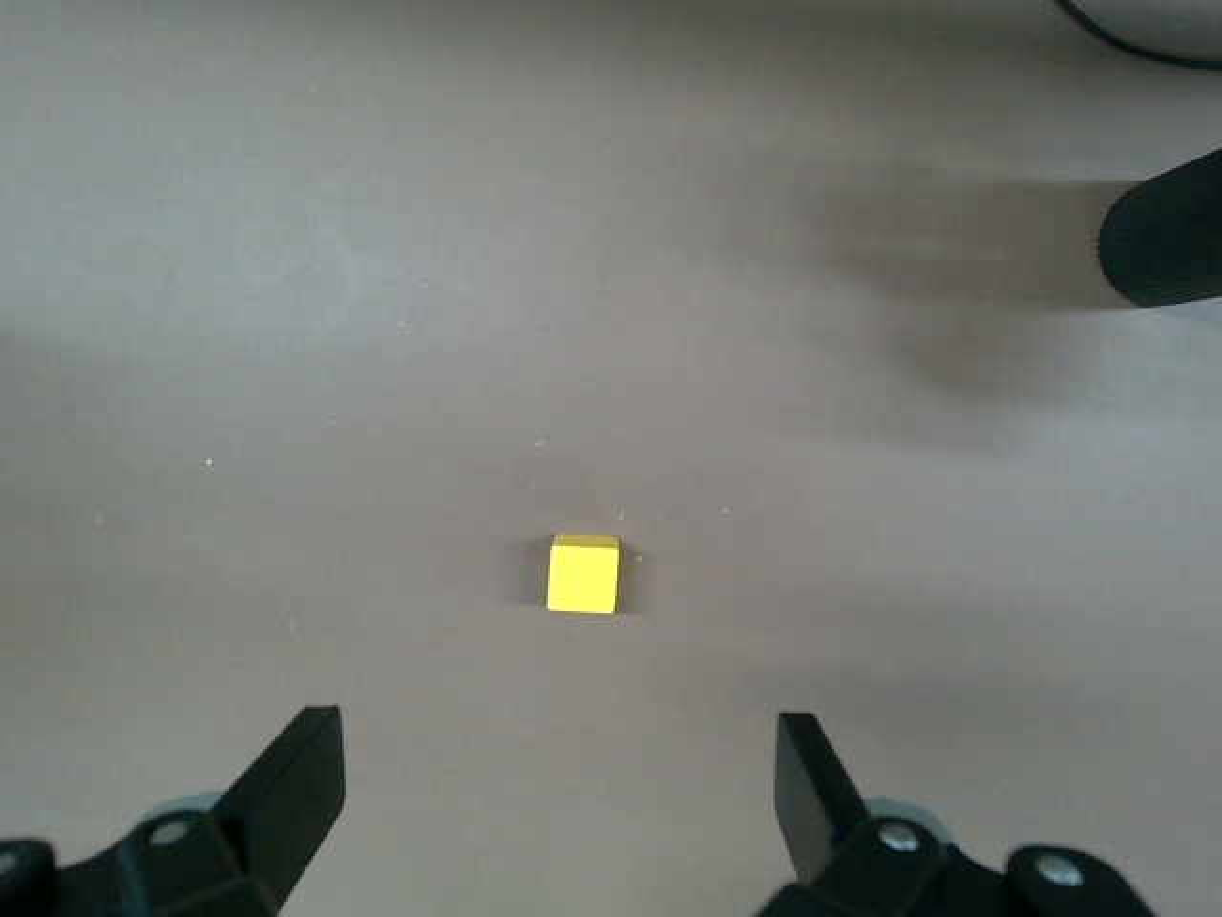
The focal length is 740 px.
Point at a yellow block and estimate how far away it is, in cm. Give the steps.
Pixel: (583, 568)
Edges: (580, 612), (585, 536)
Span in the image = √((585 - 580)² + (612 - 536)²) = 76 px
Actual span ≈ 5.6 cm
Depth = focal length · actual span / span in the image = 740 · 5.6 / 76 = 54.5 cm
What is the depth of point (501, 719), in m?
0.608
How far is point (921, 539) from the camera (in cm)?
58.8
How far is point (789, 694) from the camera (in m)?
0.601
